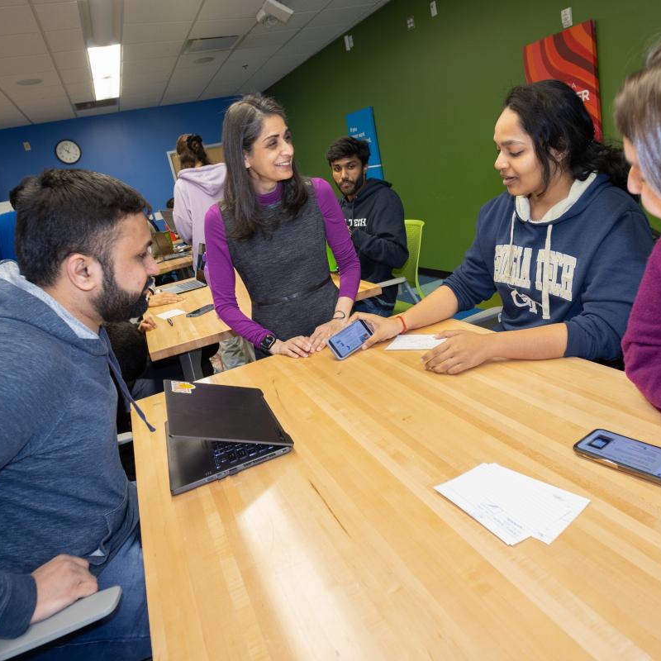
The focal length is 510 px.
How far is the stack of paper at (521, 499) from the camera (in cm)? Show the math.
Edges: (439, 484), (563, 532)
Real span ~ 21.0 cm
Span in pixels = sqrt((563 - 439)**2 + (532 - 484)**2) = 133 px
Distance = focal length * real span / span in pixels = 510 * 21.0 / 133 = 80.5 cm
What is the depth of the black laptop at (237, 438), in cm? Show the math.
Edges: (165, 440), (293, 440)
Real span ~ 27.3 cm
Span in pixels = 293 - 165 = 128 px
Distance = focal length * real span / span in pixels = 510 * 27.3 / 128 = 108.8 cm
